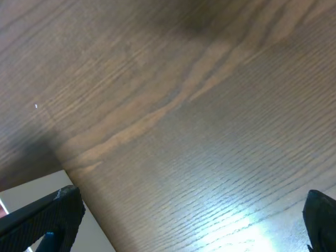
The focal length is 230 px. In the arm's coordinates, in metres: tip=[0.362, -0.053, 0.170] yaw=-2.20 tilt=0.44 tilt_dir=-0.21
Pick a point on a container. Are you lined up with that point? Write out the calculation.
Container: pixel (7, 202)
Going straight down, the gripper lands at: (219, 148)
Gap right in the image ≈ -0.203 m
Gap up in the image ≈ -0.048 m
Image right, in the arm's axes = (cos(yaw), sin(yaw)) = (cos(-2.20), sin(-2.20)) = (-0.589, -0.808)
Image up, in the arm's axes = (-sin(yaw), cos(yaw)) = (0.808, -0.589)
Move = gap right × image right + gap up × image up = -0.203 × (-0.589, -0.808) + (-0.048) × (0.808, -0.589) = (0.081, 0.192) m
Target = tip + move = (0.362, -0.053) + (0.081, 0.192) = (0.443, 0.139) m
Distance to move = √(0.081² + 0.192²) = 0.208 m
Lined up (within 0.02 m)? 0.208 ≥ 0.02, so no
